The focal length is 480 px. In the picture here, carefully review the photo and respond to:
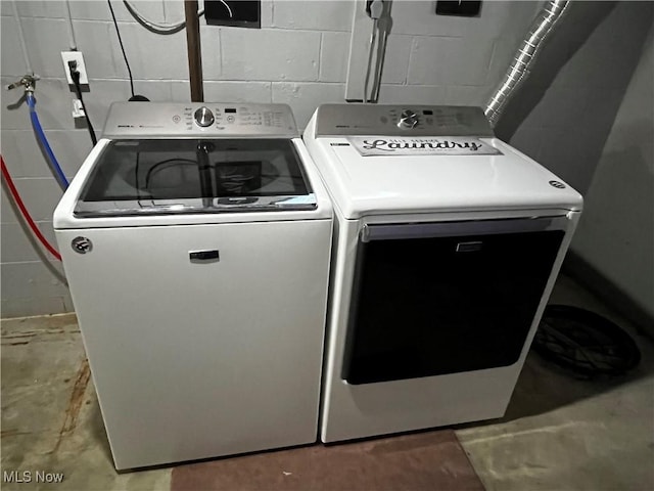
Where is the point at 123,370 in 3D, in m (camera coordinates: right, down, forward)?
(-0.55, 0.34, 1.29)

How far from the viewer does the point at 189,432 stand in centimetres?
146

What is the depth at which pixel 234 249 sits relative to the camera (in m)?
1.17

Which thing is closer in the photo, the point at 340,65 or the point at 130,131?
the point at 130,131

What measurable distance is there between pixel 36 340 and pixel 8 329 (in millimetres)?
144

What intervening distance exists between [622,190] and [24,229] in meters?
2.67

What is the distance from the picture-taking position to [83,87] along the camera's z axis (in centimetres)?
164

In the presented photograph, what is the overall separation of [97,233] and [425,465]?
124 cm

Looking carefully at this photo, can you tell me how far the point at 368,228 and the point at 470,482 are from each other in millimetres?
955

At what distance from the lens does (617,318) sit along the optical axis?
2.33 m

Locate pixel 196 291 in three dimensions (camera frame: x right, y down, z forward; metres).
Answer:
(-0.33, 0.11, 1.20)

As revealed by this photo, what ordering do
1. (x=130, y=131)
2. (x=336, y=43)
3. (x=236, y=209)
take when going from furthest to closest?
(x=336, y=43)
(x=130, y=131)
(x=236, y=209)

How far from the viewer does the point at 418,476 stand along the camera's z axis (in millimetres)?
1550

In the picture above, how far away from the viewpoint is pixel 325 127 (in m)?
1.53

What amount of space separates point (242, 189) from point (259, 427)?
761 mm

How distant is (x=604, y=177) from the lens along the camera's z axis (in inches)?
94.3

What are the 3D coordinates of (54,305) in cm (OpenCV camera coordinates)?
(-117, 26, 206)

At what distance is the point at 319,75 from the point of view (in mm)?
1775

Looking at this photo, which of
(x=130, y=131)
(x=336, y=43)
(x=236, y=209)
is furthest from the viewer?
(x=336, y=43)

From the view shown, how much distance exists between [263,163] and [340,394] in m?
0.75

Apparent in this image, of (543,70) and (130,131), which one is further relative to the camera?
(543,70)

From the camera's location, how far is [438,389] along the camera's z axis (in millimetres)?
1571

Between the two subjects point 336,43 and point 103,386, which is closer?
point 103,386
